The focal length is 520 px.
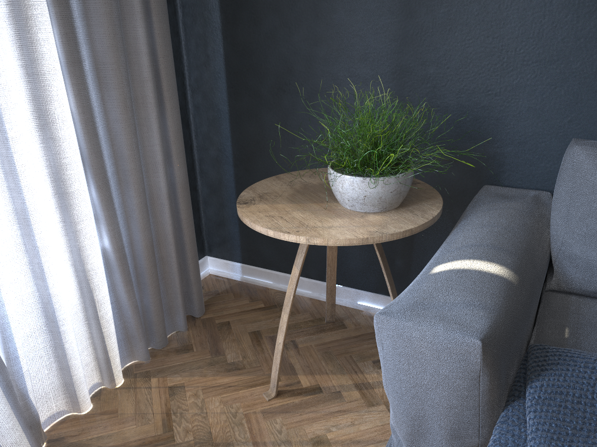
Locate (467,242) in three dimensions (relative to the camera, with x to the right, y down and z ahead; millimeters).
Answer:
(401, 45, 1241)

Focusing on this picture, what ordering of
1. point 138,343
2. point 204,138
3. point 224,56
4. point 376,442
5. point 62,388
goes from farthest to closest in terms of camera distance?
point 204,138, point 224,56, point 138,343, point 62,388, point 376,442

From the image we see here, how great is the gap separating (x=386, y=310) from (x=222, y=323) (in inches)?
44.5

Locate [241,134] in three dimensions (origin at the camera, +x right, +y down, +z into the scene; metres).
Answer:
(-0.22, -0.35, 2.07)

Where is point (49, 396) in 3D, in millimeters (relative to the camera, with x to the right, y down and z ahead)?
(-731, 508, 1528)

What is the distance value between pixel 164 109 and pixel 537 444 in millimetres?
1419

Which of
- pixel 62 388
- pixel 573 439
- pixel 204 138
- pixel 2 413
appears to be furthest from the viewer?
pixel 204 138

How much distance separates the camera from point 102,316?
1598 millimetres

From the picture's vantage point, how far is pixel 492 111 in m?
1.60

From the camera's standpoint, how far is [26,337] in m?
1.43

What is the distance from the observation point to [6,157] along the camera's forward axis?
1.27 metres

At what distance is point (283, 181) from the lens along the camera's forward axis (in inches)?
66.1

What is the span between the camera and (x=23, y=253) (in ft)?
4.51

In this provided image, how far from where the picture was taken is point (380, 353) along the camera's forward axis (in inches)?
41.4

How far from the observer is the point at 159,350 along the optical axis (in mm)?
1876

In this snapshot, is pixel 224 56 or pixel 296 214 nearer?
pixel 296 214

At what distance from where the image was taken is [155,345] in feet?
6.14

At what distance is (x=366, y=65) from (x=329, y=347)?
3.22 feet

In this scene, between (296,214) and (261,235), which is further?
(261,235)

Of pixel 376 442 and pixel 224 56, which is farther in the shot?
pixel 224 56

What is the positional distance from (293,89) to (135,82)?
561 mm

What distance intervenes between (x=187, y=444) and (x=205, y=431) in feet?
0.21

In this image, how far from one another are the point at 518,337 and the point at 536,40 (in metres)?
0.88
